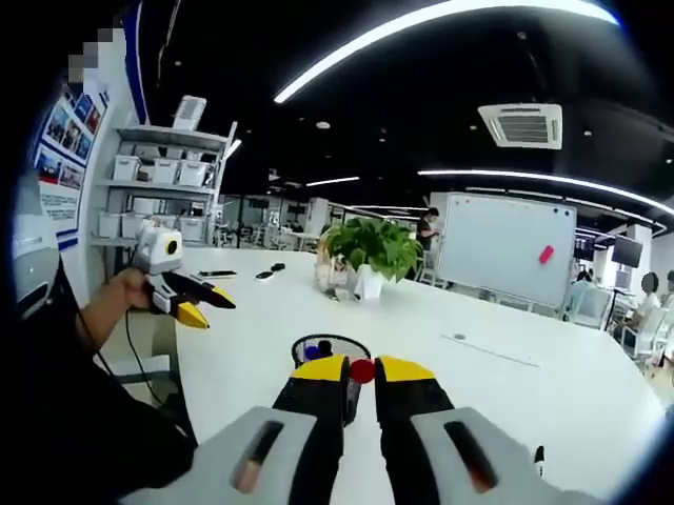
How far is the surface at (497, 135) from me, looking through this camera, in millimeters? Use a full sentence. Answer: Relative to the camera, the surface at (497, 135) sits at a depth of 1980 mm.
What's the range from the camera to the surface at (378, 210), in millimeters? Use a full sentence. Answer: The scene depth at the surface at (378, 210) is 5485 mm.
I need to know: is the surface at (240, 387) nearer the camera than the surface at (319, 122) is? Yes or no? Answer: Yes
